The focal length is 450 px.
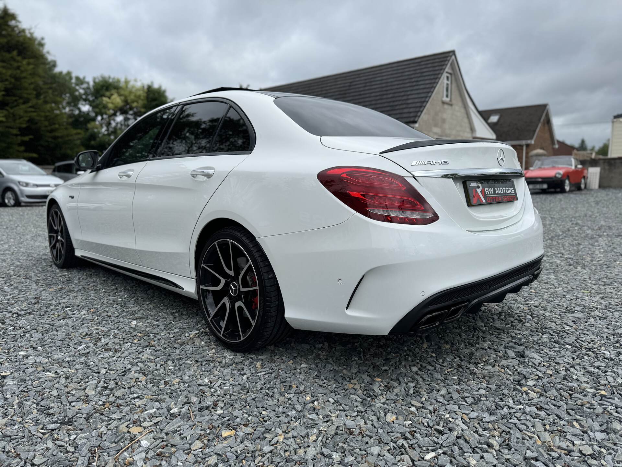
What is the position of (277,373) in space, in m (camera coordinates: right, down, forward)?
(-0.19, 0.78, 2.49)

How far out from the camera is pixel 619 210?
10773 mm

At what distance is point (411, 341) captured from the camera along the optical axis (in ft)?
9.41

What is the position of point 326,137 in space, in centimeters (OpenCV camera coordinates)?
(8, -51, 242)

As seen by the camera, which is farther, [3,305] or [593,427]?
[3,305]

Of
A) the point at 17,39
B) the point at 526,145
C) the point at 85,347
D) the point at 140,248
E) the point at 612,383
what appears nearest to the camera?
the point at 612,383

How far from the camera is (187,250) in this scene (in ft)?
9.66

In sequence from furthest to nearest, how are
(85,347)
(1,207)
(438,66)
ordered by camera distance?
(438,66)
(1,207)
(85,347)

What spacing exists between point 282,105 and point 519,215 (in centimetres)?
157

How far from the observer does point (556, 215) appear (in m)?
10.1

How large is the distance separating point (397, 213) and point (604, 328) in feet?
6.68

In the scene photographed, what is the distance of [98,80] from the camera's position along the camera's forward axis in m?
44.9

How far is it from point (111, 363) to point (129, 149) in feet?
6.45

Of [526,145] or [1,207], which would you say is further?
[526,145]

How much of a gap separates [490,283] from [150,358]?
2.00 metres

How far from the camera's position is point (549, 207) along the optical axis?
1201 cm

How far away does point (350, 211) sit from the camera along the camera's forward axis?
2.07 metres

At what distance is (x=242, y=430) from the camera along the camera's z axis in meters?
2.00

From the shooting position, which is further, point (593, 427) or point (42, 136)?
point (42, 136)

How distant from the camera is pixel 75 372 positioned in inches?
100.0

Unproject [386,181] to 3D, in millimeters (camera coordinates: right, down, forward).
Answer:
(348, -240, 2082)

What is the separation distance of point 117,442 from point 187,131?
2.11m

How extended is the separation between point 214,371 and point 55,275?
303 cm
